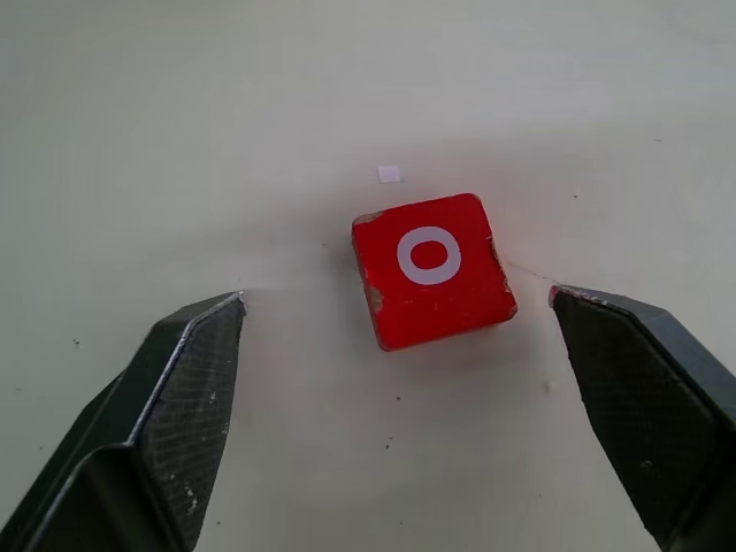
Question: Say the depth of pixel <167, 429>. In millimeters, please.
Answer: 63 mm.

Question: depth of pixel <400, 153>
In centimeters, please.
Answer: 11.8 cm.

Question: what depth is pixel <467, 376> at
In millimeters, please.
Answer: 100 mm.

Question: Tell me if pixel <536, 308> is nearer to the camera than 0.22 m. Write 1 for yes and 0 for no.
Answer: 1

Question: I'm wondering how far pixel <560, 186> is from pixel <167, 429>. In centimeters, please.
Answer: 10.4 cm.

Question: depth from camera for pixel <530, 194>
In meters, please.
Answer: 0.114 m.

